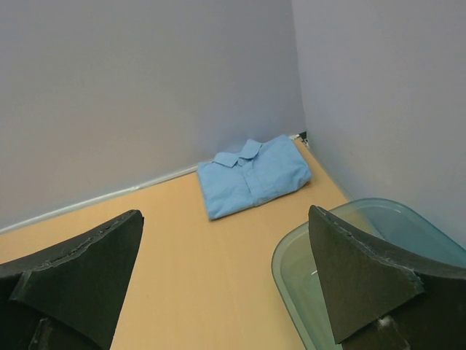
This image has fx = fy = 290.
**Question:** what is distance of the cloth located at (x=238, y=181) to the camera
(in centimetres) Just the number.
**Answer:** 72

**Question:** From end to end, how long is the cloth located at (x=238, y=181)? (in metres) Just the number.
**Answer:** 0.26

